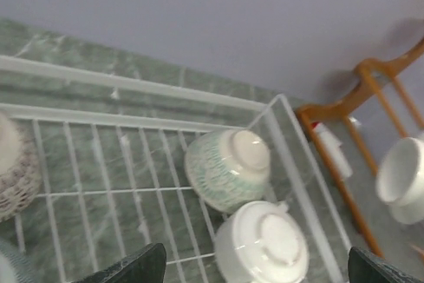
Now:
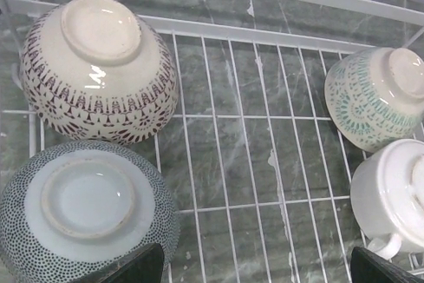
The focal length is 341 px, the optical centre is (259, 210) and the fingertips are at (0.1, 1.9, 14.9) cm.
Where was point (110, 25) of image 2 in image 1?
out of view
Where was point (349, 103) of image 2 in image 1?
[206, 175]
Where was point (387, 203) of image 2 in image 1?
[243, 256]
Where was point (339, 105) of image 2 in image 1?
[198, 176]
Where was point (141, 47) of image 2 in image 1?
out of view
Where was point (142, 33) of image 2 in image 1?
out of view
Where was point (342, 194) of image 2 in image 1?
[208, 252]
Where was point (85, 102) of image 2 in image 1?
out of view
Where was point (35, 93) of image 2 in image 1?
out of view
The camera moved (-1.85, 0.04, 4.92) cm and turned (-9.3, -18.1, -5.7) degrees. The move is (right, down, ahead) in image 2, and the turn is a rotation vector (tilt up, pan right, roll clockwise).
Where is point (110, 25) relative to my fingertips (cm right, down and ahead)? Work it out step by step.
In image 1: out of view, so can't triangulate
Estimated depth ≈ 22.0 cm
Right of the camera ≈ -9.8 cm
Down from the camera ≈ -12.1 cm
Offset = (right, down, depth) − fingertips = (-9.8, -12.1, 22.0) − (0.1, 1.9, 14.9) = (-9.9, -14.0, 7.1) cm
Between the fingers? no
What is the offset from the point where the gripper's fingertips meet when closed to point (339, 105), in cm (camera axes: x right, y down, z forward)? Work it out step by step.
In image 1: (198, 176)
Lens distortion: small
Corrected for the turn = (198, 176) rotated by (9.3, 18.1, 5.7) degrees = (313, 118)
Disparity in x = 313 − 339 = -26 px
Pixels from centre = 313 − 259 = 54 px
Depth = (focal length × move right − pixels from centre × move ahead) / disparity = (341 × (-1.85) − 54 × 4.92) / (-26) = (-630.85 − 265.68) / (-26) = -896.53 / (-26) = 34.5 cm
Right of the camera = (x − centre x) × depth / focal length = (339 − 259) × 34.5 / 341 = 8.1 cm
Down from the camera = (y − centre y) × depth / focal length = (105 − 210) × 34.5 / 341 = -10.6 cm
Offset = (right, down, depth) − fingertips = (8.1, -10.6, 34.5) − (0.1, 1.9, 14.9) = (8.0, -12.5, 19.6) cm
Between the fingers? no
